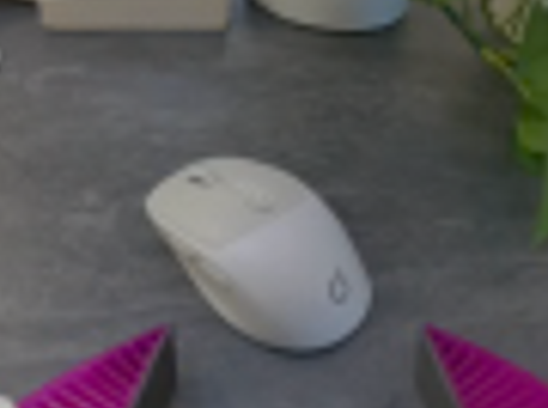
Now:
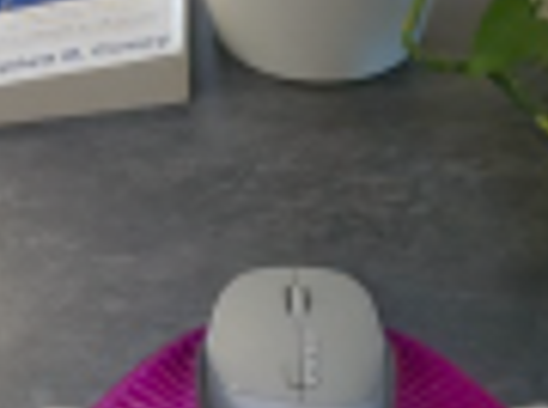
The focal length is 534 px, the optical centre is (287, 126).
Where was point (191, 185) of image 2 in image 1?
[224, 77]
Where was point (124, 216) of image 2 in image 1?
[172, 89]
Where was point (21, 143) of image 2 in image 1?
[89, 41]
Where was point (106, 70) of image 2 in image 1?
out of view
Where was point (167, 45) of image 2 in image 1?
out of view
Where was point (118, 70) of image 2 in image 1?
out of view
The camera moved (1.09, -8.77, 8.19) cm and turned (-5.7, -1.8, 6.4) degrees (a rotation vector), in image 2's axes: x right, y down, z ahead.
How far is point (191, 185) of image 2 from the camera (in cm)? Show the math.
Same point in image 1: (224, 77)
Lens distortion: small
Without the rotation = (224, 77) rotated by (5.7, 1.8, -6.4) degrees = (232, 30)
Shift in y = 30 − 185 = -155 px
Pixels from centre = 30 − 126 = -96 px
Depth = (focal length × move down − pixels from centre × move ahead) ÷ shift = (534 × (-8.77) − (-96) × 8.19) ÷ (-155) = (-4683.18 − (-786.24)) ÷ (-155) = -3896.94 ÷ (-155) = 25.1 cm
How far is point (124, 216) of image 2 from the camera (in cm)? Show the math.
Same point in image 1: (172, 89)
Lens distortion: too large to triangulate
Estimated depth ≈ 23.5 cm
